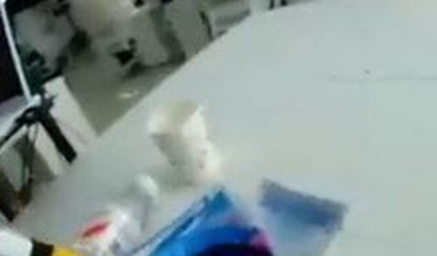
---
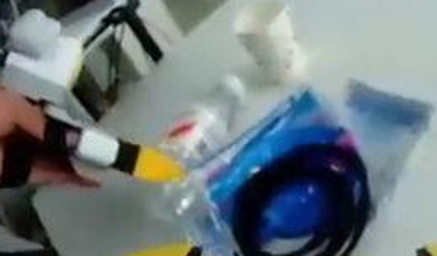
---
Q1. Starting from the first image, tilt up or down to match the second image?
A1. Down

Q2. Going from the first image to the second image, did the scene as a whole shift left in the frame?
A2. No

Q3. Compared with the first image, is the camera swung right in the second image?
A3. No

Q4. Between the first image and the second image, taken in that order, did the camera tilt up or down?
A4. Down

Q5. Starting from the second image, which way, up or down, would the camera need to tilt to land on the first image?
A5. Up

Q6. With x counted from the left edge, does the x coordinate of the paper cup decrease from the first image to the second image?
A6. No

